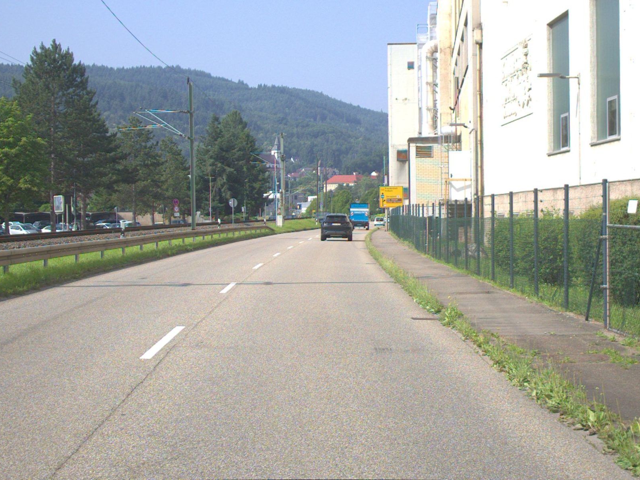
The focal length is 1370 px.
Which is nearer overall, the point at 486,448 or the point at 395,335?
the point at 486,448

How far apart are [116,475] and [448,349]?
315 inches

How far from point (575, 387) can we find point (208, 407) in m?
3.02

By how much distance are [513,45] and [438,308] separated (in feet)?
96.1

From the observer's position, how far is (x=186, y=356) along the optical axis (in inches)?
582

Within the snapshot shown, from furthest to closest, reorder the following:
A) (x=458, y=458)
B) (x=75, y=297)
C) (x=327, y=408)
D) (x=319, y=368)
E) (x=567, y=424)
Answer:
1. (x=75, y=297)
2. (x=319, y=368)
3. (x=327, y=408)
4. (x=567, y=424)
5. (x=458, y=458)

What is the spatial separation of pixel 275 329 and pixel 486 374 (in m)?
5.39

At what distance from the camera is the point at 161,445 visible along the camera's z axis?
911cm

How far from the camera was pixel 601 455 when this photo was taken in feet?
29.8

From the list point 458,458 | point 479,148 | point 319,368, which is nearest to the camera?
point 458,458

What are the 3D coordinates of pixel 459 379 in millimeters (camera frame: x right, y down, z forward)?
(1326, 1326, 13091)

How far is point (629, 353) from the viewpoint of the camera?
14.5 metres

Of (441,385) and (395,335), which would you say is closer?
(441,385)

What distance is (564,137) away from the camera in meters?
41.9

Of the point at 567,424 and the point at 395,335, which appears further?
the point at 395,335

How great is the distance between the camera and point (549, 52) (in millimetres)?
43260

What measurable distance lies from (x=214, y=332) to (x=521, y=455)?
9.03m

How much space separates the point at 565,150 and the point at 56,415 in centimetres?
3317

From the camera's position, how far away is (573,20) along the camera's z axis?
40.5 meters

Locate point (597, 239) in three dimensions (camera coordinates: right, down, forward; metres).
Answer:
(4.00, 0.00, 19.80)

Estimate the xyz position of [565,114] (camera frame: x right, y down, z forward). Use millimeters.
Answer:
(7491, -3798, 41859)

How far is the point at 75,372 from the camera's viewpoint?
13220mm

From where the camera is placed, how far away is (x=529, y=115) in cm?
4659
